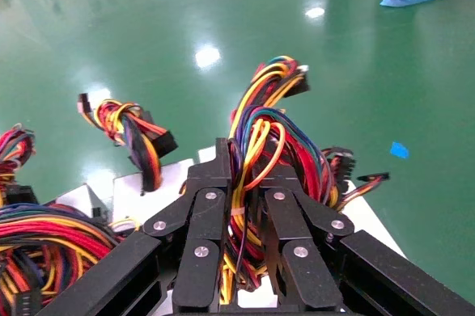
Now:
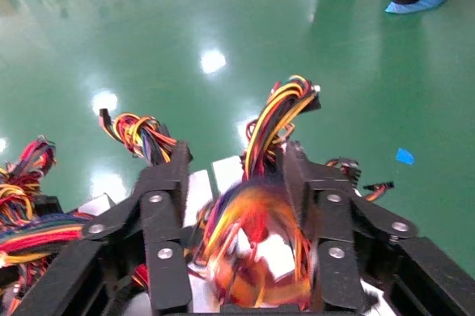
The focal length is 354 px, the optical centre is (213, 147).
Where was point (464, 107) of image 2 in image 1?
[459, 101]
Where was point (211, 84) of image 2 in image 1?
[205, 78]
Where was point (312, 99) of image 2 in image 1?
[299, 80]
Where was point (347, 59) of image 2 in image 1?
[342, 52]
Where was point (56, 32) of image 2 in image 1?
[47, 26]
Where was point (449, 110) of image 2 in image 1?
[444, 103]
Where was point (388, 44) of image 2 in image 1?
[383, 38]
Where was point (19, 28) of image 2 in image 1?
[9, 21]
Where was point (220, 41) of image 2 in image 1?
[214, 35]
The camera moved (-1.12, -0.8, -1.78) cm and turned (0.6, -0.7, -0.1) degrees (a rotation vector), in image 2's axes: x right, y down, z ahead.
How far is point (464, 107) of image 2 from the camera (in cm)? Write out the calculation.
Match in image 1: (459, 101)
Lens distortion: small
Without the rotation = (459, 101) rotated by (-0.6, 0.7, 0.1) degrees = (465, 105)
Parallax in y = 105 − 107 = -2 px, too small to triangulate
Depth ≈ 128.6 cm
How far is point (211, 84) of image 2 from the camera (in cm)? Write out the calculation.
Match in image 1: (205, 78)
Lens distortion: small
Without the rotation = (205, 78) rotated by (-0.6, 0.7, 0.1) degrees = (209, 82)
Parallax in x = 209 − 211 = -2 px, too small to triangulate
Depth ≈ 168.7 cm
